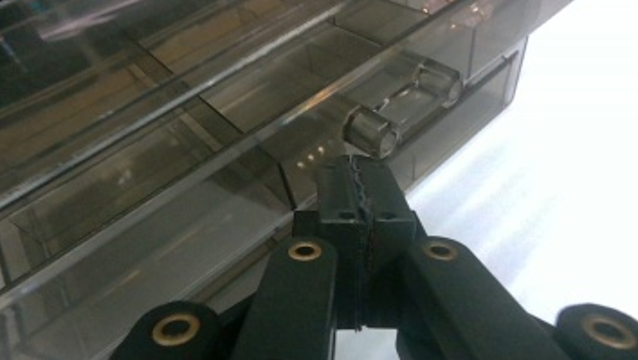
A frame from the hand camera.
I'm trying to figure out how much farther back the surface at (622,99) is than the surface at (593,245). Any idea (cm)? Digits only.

5.0

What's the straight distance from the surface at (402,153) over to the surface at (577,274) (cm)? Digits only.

8.3

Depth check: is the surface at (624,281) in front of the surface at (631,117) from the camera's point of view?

Yes.

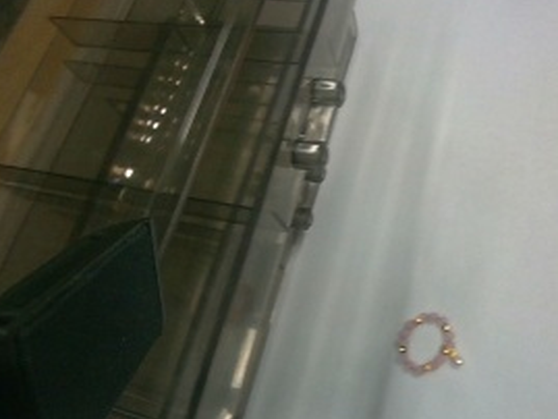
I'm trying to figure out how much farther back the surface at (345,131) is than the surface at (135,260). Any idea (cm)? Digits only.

17.0

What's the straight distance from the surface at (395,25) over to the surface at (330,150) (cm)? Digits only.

9.3

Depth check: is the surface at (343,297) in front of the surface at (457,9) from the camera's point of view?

Yes.

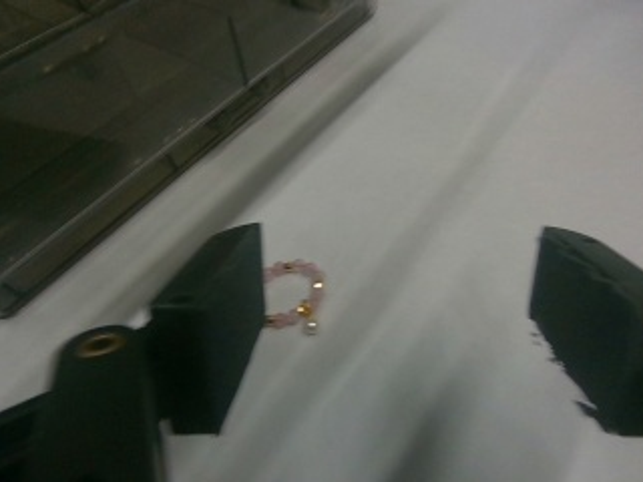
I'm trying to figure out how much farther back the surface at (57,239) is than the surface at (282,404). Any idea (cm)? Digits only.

2.9

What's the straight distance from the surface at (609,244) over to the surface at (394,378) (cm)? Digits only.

9.5

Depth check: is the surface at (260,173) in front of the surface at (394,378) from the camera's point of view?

No.

